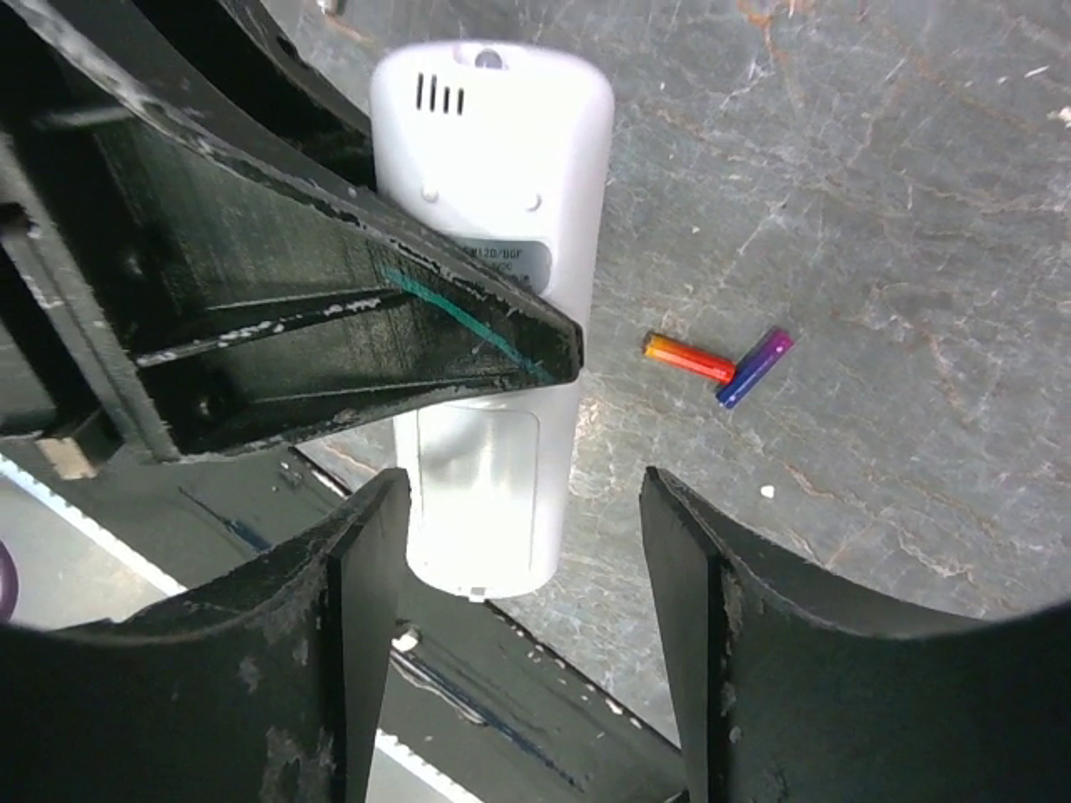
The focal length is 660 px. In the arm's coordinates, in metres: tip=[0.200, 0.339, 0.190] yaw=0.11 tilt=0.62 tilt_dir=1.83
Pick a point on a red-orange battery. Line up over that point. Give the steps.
Red-orange battery: at (663, 350)
Going straight down, the gripper lands at: (525, 473)
Offset right in the picture ≈ 0.047 m
Offset up in the picture ≈ 0.000 m
Picture right, in the arm's axes = (cos(yaw), sin(yaw)) = (cos(0.11), sin(0.11)) = (0.994, 0.110)
Picture up, in the arm's axes = (-sin(yaw), cos(yaw)) = (-0.110, 0.994)
Move = offset right × picture right + offset up × picture up = 0.047 × (0.994, 0.110) + 0.000 × (-0.110, 0.994) = (0.047, 0.005) m
Target = tip + move = (0.200, 0.339) + (0.047, 0.005) = (0.247, 0.344) m
Length of the move = √(0.047² + 0.005²) = 0.047 m
Already lined up (within 0.02 m)? 0.047 ≥ 0.02, so no
